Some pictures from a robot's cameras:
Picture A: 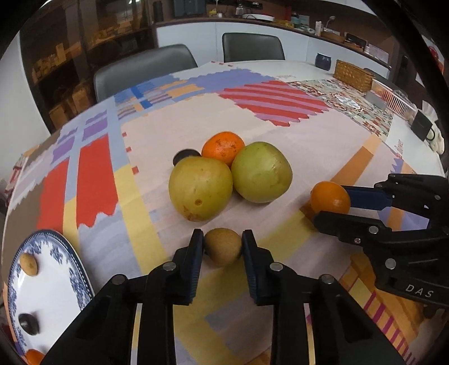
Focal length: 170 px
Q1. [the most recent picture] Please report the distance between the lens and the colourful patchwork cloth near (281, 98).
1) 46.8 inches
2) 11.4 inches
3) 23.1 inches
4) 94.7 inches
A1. 2

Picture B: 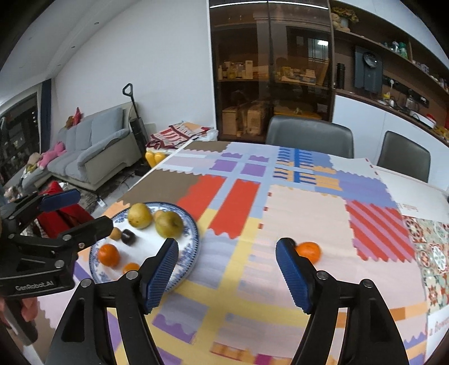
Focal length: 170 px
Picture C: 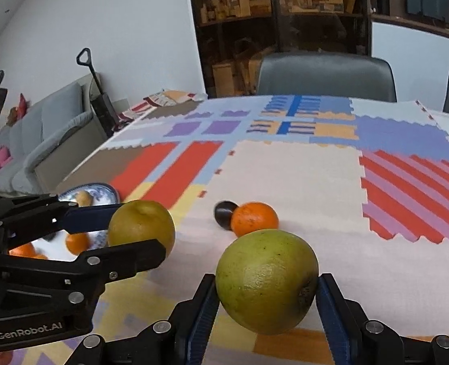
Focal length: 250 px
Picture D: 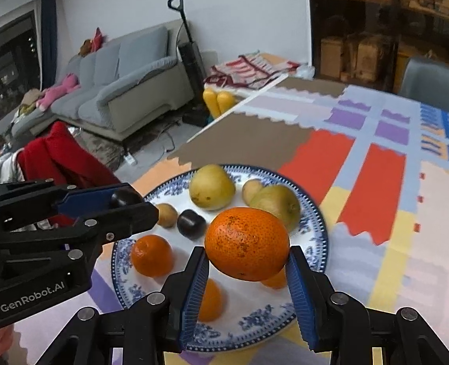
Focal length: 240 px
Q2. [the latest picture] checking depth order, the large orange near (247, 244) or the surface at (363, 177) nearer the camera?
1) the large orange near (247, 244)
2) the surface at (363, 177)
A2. 1

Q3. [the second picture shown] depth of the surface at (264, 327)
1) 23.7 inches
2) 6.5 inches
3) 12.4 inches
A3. 2

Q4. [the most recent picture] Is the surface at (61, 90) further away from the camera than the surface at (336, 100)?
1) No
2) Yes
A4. 2

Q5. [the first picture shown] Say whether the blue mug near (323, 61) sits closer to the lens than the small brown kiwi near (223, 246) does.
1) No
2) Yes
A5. 1

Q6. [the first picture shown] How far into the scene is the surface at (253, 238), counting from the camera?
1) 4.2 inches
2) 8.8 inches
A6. 1

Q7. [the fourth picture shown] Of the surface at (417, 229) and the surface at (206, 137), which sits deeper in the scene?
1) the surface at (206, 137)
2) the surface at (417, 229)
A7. 1

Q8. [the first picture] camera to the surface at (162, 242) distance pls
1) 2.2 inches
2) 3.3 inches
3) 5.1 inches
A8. 3

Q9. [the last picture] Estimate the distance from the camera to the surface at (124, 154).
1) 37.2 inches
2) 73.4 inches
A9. 2

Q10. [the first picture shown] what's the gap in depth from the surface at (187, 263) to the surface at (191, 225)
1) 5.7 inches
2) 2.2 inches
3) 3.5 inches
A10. 2

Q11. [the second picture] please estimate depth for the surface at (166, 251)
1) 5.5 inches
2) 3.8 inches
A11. 2

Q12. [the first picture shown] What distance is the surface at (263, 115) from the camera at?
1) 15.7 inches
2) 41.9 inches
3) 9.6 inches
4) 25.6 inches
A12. 3

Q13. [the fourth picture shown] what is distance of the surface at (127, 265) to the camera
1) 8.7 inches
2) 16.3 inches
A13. 1

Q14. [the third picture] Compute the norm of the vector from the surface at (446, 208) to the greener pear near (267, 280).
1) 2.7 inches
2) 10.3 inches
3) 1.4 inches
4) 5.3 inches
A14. 2

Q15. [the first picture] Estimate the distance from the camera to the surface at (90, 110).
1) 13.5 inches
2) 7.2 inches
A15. 1

